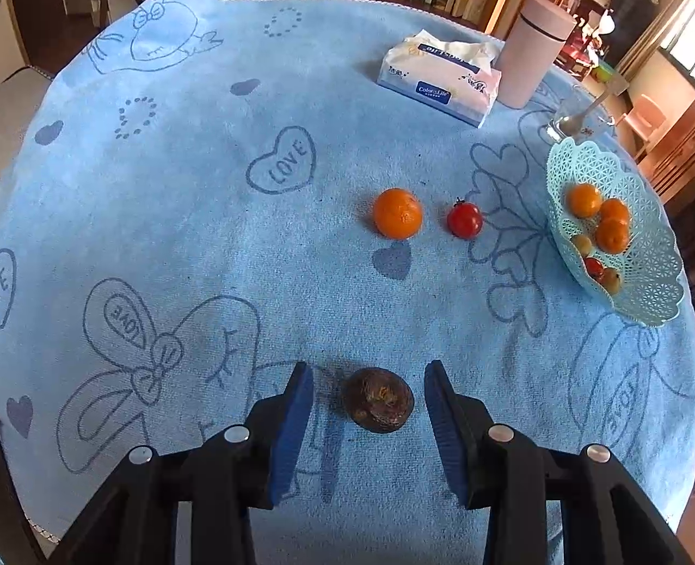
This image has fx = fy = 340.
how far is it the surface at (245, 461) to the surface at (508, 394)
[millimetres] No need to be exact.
212
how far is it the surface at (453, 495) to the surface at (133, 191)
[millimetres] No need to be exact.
347
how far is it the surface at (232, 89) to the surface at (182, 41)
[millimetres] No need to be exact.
155
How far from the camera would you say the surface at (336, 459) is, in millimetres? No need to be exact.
188
